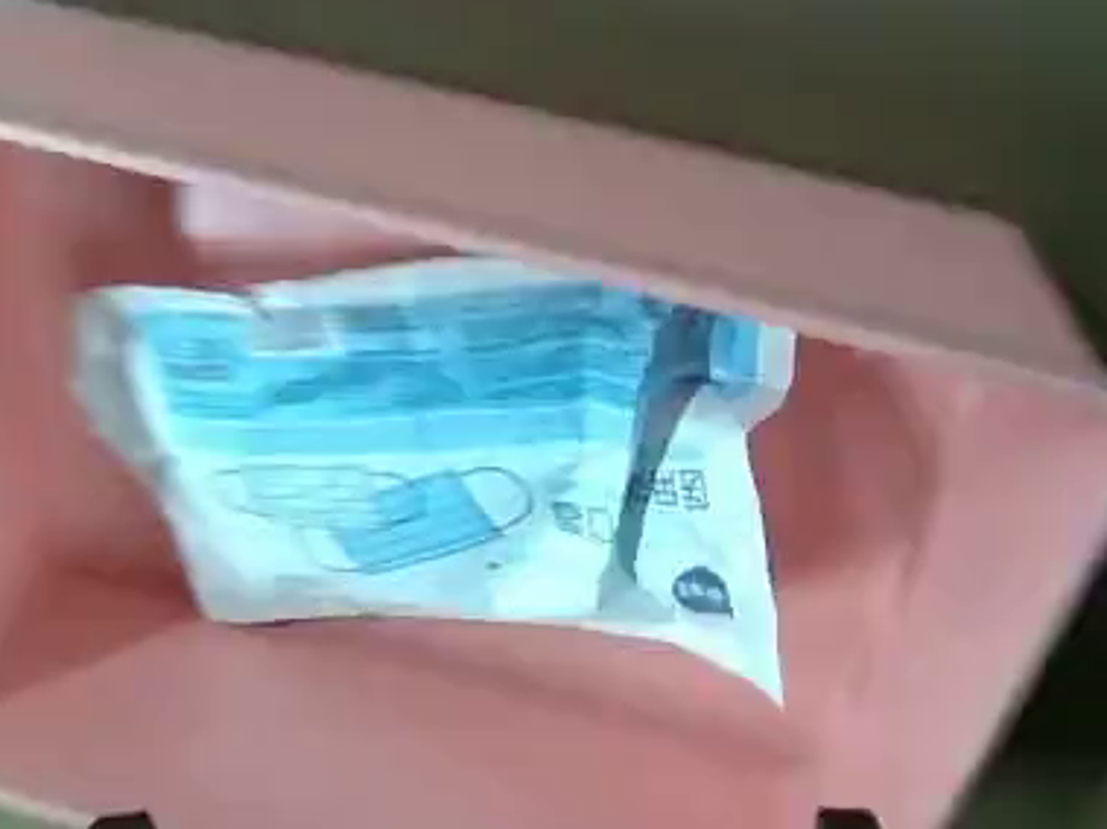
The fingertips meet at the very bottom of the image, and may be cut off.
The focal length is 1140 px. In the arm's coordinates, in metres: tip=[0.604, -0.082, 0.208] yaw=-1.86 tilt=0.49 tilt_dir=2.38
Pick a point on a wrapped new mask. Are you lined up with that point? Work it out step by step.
Wrapped new mask: at (439, 450)
Spot straight below the gripper: (680, 295)
Offset right in the picture ≈ -0.071 m
Offset up in the picture ≈ -0.060 m
Picture right, in the arm's axes = (cos(yaw), sin(yaw)) = (cos(-1.86), sin(-1.86)) = (-0.285, -0.958)
Picture up, in the arm's axes = (-sin(yaw), cos(yaw)) = (0.958, -0.285)
Move = offset right × picture right + offset up × picture up = -0.071 × (-0.285, -0.958) + (-0.060) × (0.958, -0.285) = (-0.037, 0.085) m
Goal = tip + move = (0.604, -0.082) + (-0.037, 0.085) = (0.567, 0.003) m
Length of the move = √((-0.037)² + 0.085²) = 0.093 m
Lined up (within 0.02 m)? 0.093 ≥ 0.02, so no
